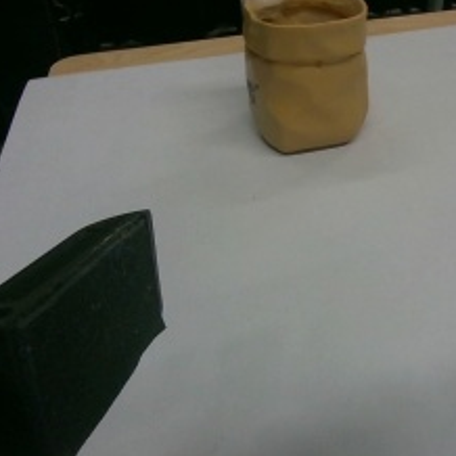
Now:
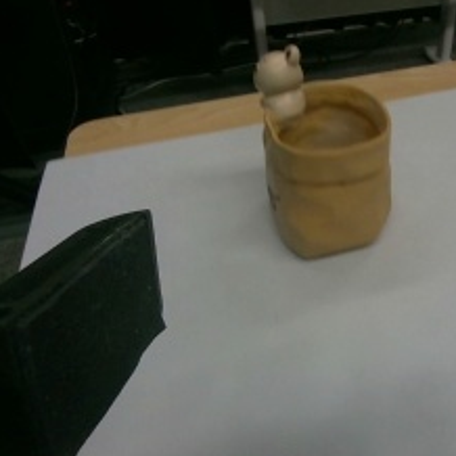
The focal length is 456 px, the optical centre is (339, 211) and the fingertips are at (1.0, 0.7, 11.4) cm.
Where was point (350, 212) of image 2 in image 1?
[327, 98]
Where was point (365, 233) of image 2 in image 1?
[342, 127]
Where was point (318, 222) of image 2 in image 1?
[296, 108]
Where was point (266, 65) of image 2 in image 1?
out of view
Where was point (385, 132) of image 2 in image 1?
[361, 14]
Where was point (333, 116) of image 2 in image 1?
[312, 19]
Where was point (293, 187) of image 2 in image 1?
[271, 67]
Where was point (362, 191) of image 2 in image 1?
[339, 75]
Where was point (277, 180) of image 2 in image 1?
[255, 67]
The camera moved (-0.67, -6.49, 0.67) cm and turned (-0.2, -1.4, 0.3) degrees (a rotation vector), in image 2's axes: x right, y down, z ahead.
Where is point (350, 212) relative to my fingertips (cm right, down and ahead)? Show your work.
Same point in image 1: (327, 98)
Lens distortion: small
With the camera's turn undone = (327, 98) rotated by (0.2, 1.4, -0.3) degrees = (338, 96)
Disparity in y = 96 - 212 = -116 px
Pixels from centre = 96 - 211 = -115 px
Depth = (focal length * move down - pixels from centre * move ahead) / disparity = (456 * (-6.49) - (-115) * 0.67) / (-116) = (-2959.44 - (-77.05)) / (-116) = -2882.39 / (-116) = 24.8 cm
Right of the camera = (x - centre x) * depth / focal length = (350 - 339) * 24.8 / 456 = 0.6 cm
Down from the camera = (y - centre y) * depth / focal length = (212 - 211) * 24.8 / 456 = 0.1 cm
Offset = (right, down, depth) - fingertips = (0.6, 0.1, 24.8) - (1.0, 0.7, 11.4) = (-0.4, -0.6, 13.4) cm
Would closing now pinch that exact spot? no
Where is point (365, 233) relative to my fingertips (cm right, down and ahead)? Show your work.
Same point in image 1: (342, 127)
Lens distortion: small
With the camera's turn undone = (342, 127) rotated by (0.2, 1.4, -0.3) degrees = (353, 125)
Disparity in y = 125 - 233 = -108 px
Pixels from centre = 125 - 211 = -86 px
Depth = (focal length * move down - pixels from centre * move ahead) / disparity = (456 * (-6.49) - (-86) * 0.67) / (-108) = (-2959.44 - (-57.62)) / (-108) = -2901.82 / (-108) = 26.9 cm
Right of the camera = (x - centre x) * depth / focal length = (365 - 339) * 26.9 / 456 = 1.5 cm
Down from the camera = (y - centre y) * depth / focal length = (233 - 211) * 26.9 / 456 = 1.3 cm
Offset = (right, down, depth) - fingertips = (1.5, 1.3, 26.9) - (1.0, 0.7, 11.4) = (0.5, 0.6, 15.5) cm
Would closing now pinch that exact spot? no
